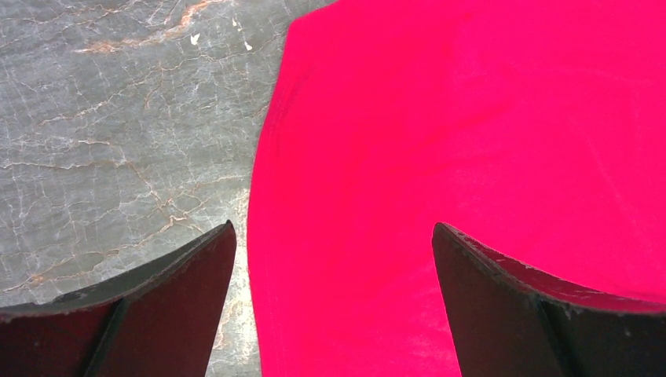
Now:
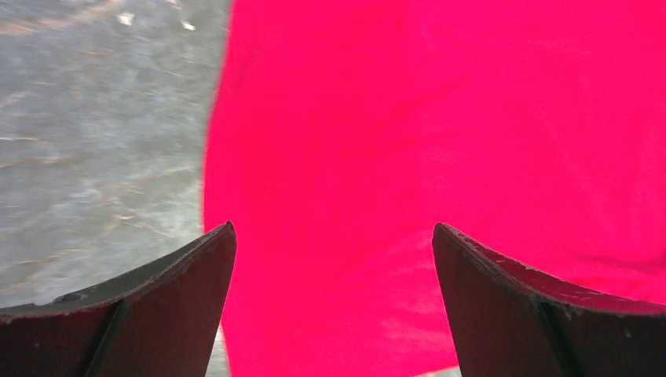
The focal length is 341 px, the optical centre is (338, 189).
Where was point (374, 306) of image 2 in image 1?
[404, 322]
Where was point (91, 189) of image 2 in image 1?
[151, 191]
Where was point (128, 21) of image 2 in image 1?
[194, 41]
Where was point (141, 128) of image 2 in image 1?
[199, 137]
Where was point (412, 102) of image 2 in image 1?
[453, 124]
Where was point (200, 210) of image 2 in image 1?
[245, 216]
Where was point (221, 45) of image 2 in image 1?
[275, 65]
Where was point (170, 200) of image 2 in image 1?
[219, 205]
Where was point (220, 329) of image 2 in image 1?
[255, 330]
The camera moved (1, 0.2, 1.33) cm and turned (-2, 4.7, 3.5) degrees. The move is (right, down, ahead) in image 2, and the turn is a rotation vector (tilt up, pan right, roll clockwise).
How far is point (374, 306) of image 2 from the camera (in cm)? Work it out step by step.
Same point in image 1: (404, 322)
Lens distortion: small
Corrected for the turn = (404, 322) rotated by (2, -4.7, -3.5) degrees = (382, 304)
Parallax in x = 382 − 374 = 8 px, too small to triangulate
Estimated depth ≈ 32.4 cm
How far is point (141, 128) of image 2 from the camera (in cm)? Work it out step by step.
Same point in image 1: (199, 137)
Lens distortion: small
Corrected for the turn = (199, 137) rotated by (2, -4.7, -3.5) degrees = (161, 132)
Parallax in x = 161 − 141 = 20 px
Pixels from centre = 161 − 338 = -177 px
Depth = (focal length × move right − pixels from centre × move ahead) / parallax = (341 × 1 − (-177) × 1.33) / 20 = (341 − (-235.41)) / 20 = 576.41 / 20 = 28.8 cm
